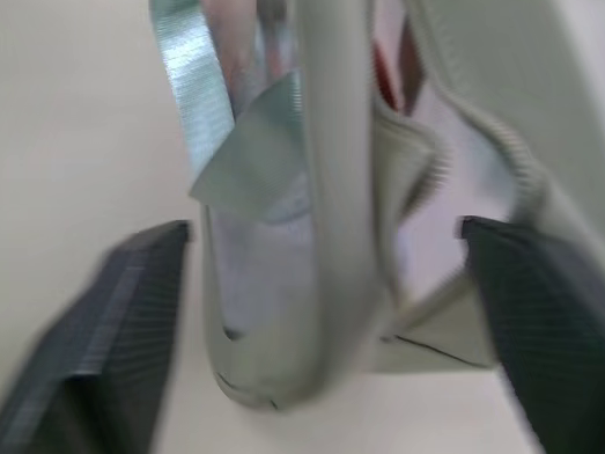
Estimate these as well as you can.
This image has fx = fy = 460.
Taking depth into account, point column 594, row 295 and point column 517, row 269 are 1.3 centimeters apart.
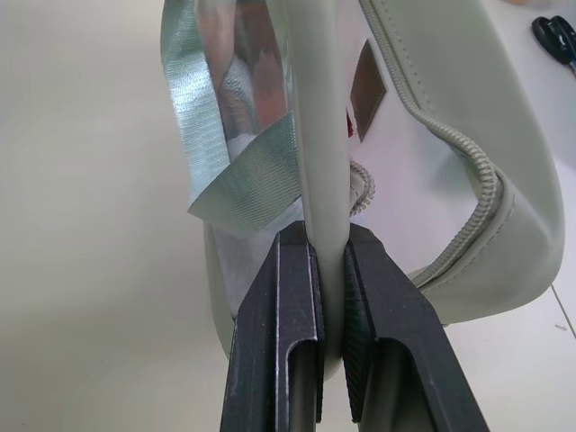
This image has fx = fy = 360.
Taking depth into account, the pouch at pixel column 433, row 116 and point column 306, row 24 are 4.9 centimeters apart.
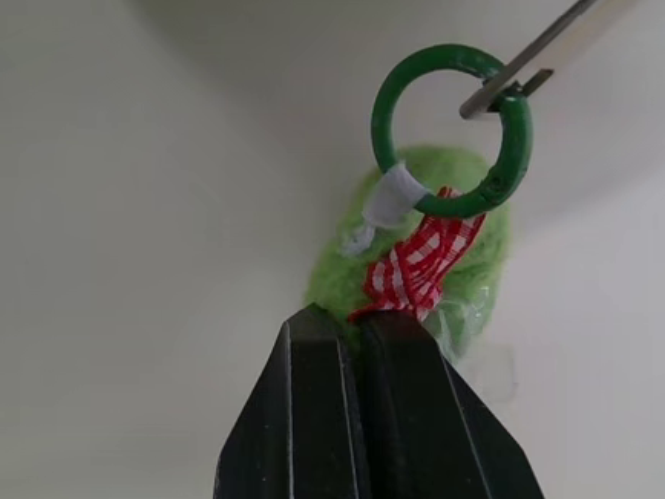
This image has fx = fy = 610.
Taking depth into account, the small lime-green fuzzy plush keychain at pixel column 409, row 247 and point column 396, row 383 are 2.9 centimeters apart.
